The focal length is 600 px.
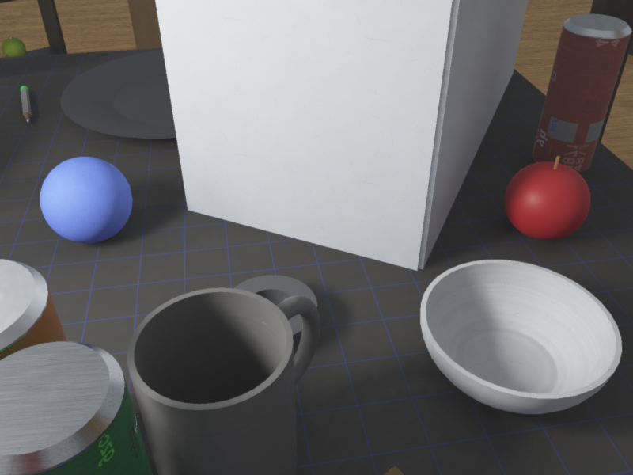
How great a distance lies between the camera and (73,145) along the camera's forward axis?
610 mm

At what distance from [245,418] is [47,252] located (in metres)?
0.290

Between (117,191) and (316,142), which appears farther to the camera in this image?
(117,191)

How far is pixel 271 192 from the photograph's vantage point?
467 millimetres

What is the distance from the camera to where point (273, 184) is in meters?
0.462

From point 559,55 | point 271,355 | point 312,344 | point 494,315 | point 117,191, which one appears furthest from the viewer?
point 559,55

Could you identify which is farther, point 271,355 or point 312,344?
point 312,344

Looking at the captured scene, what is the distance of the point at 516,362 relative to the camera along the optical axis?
0.374 metres

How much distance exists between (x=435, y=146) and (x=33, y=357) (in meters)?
0.273

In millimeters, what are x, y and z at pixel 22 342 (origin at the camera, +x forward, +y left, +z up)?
(238, 116, -41)

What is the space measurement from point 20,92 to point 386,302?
528 millimetres

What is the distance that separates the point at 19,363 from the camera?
0.670ft

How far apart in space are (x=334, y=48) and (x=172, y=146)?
278mm

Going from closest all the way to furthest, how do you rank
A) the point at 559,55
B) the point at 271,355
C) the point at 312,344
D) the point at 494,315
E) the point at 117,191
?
the point at 271,355, the point at 312,344, the point at 494,315, the point at 117,191, the point at 559,55

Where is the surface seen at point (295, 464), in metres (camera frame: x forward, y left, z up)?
(0.316, 0.011, -0.118)

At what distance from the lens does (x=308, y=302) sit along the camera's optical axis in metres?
0.317

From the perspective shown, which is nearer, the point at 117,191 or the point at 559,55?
the point at 117,191

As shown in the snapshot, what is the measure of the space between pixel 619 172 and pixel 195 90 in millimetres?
395

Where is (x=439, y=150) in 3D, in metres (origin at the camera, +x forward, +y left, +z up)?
(0.395, -0.080, 0.057)

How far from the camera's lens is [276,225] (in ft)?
1.590

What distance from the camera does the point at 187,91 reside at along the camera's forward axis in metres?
0.446

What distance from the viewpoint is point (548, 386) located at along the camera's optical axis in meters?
0.359

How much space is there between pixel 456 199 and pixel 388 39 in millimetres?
204
